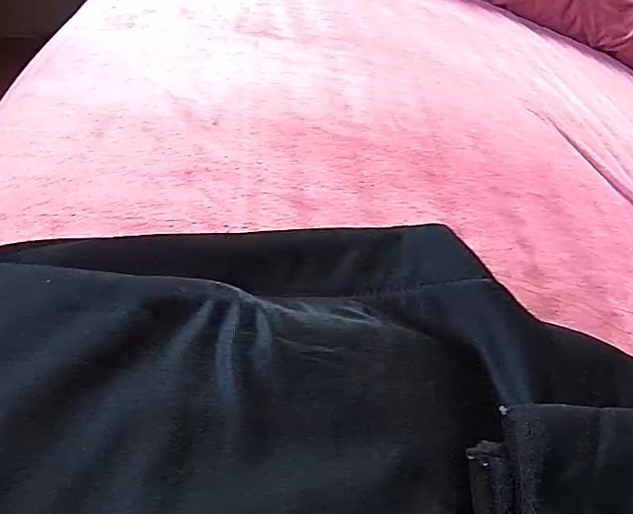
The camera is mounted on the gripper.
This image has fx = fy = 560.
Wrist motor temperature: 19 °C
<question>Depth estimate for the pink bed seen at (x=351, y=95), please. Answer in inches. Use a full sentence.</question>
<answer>Along the camera's viewing axis, the pink bed seen at (x=351, y=95) is 16.9 inches out.</answer>
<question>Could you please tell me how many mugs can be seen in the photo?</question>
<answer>There are no mugs in view.</answer>
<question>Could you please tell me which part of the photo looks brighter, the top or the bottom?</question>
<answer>The top</answer>
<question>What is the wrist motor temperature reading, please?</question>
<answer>19 °C</answer>
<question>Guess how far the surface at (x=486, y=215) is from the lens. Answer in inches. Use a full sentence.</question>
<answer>From where the picture was taken, the surface at (x=486, y=215) is about 13.6 inches away.</answer>
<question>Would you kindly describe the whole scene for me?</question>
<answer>A dark, smooth piece of fabric with visible folds and a stitched seam fills the lower part of the view. Behind it is a broad, soft-looking pink surface, brightly lit towards the top. A deeper reddish-pink fabric shows in the top right corner.</answer>
